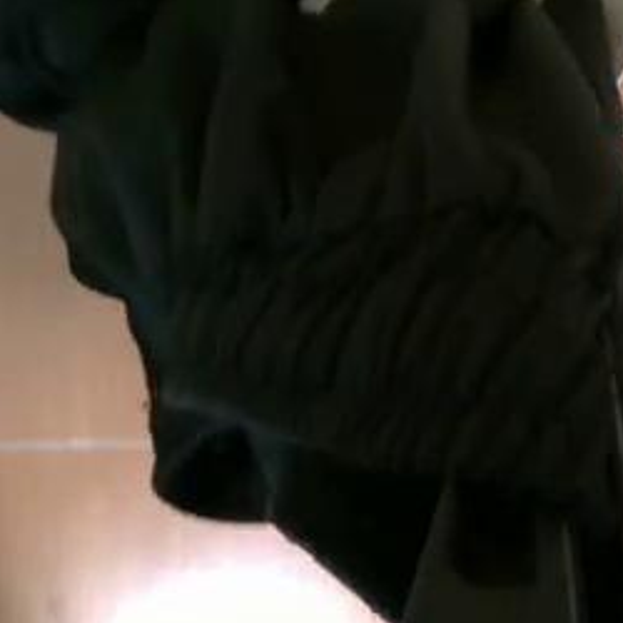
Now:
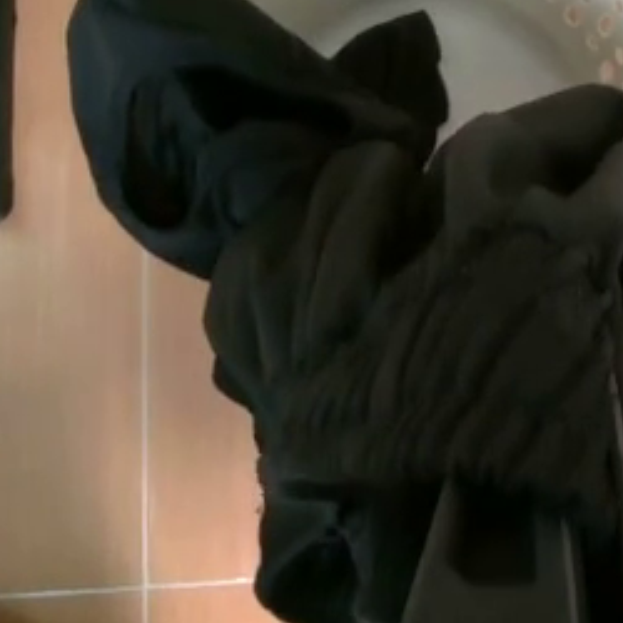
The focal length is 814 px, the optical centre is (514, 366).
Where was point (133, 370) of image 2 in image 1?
out of view
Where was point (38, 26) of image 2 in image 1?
out of view
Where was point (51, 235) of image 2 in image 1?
out of view
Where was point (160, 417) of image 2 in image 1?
out of view
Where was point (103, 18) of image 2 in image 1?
out of view
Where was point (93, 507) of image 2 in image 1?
out of view
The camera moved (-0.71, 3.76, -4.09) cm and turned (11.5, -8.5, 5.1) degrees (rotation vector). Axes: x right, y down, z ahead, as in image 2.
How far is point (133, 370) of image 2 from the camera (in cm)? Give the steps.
In image 1: out of view, so can't triangulate
Estimated depth ≈ 76.6 cm
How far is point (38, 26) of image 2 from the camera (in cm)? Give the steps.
In image 1: out of view, so can't triangulate
Estimated depth ≈ 77.2 cm
